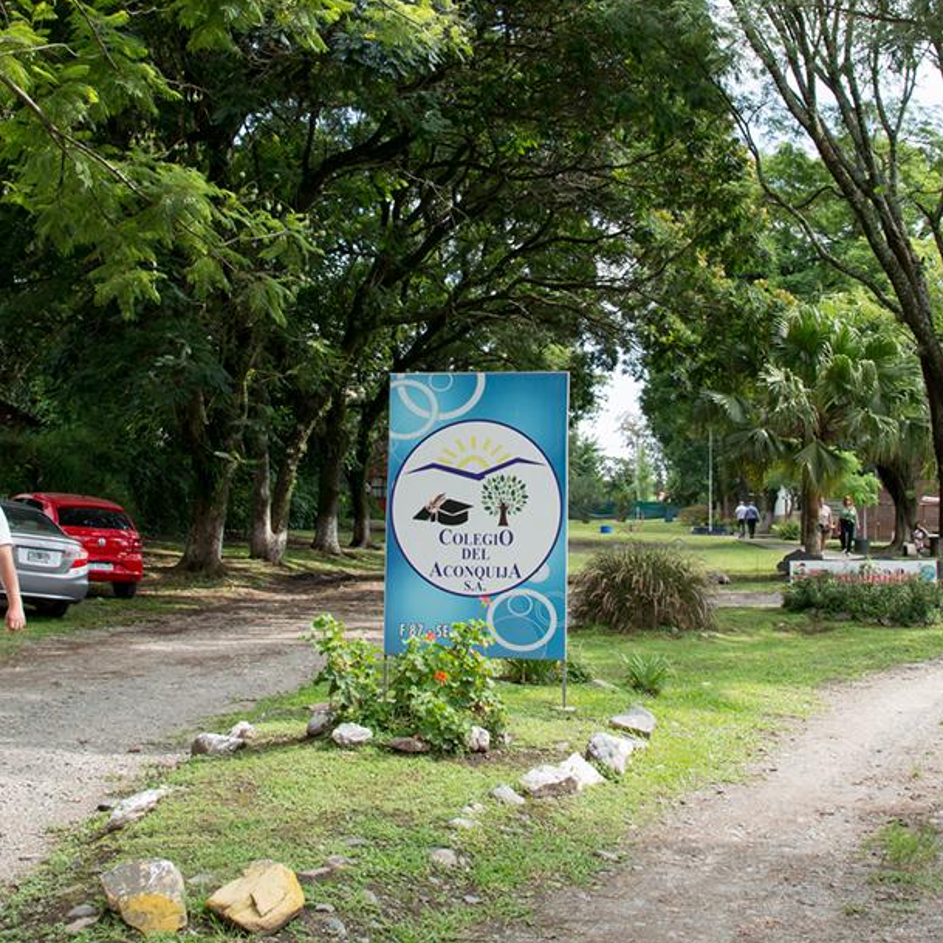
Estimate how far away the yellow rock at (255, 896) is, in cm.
465.2
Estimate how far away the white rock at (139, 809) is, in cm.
613.9
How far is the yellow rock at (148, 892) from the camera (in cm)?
461.3
